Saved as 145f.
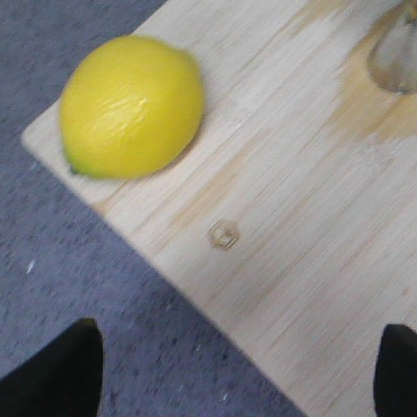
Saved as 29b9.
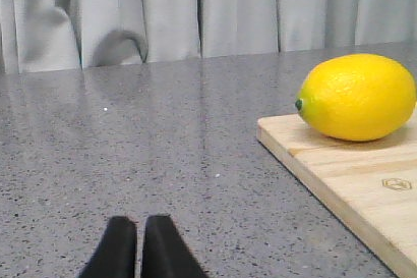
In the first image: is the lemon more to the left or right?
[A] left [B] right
[A]
